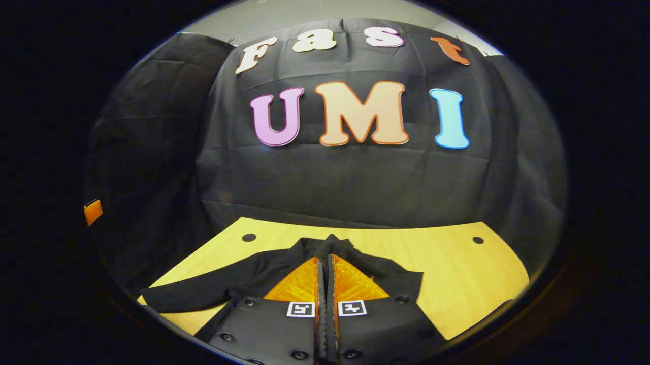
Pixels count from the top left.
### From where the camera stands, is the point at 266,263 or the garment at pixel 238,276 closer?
garment at pixel 238,276

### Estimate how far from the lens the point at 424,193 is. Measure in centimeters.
59.4

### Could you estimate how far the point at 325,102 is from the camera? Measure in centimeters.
59.1

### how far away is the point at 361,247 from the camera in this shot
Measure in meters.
0.474

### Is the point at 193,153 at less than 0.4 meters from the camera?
No

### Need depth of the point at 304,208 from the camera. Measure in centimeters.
77.0

